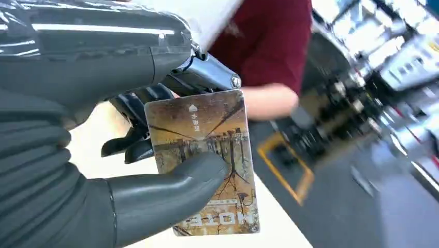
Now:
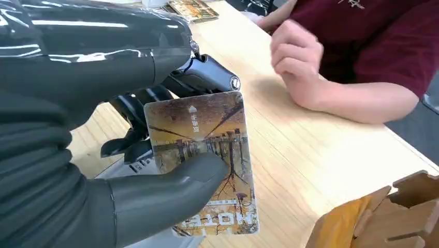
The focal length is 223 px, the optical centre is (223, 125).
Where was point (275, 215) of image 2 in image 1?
out of view
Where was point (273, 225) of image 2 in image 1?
out of view
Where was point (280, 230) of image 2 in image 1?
out of view
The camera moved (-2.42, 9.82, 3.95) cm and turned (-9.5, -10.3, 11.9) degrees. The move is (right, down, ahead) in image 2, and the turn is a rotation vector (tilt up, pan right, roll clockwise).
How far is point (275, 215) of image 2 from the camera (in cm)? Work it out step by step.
In image 1: out of view, so can't triangulate
Estimated depth: about 21.9 cm
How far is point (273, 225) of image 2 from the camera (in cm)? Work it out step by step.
In image 1: out of view, so can't triangulate
Estimated depth: about 21.2 cm
